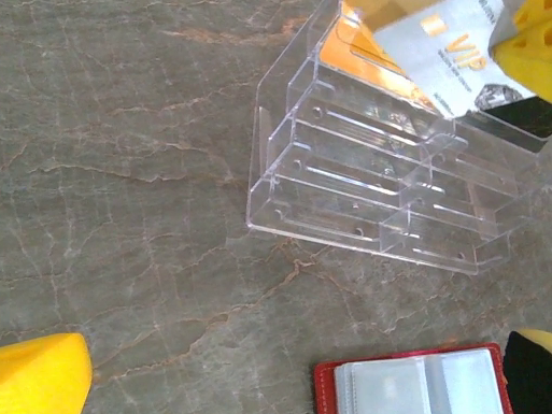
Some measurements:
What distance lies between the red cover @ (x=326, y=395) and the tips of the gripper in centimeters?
15.6 centimeters
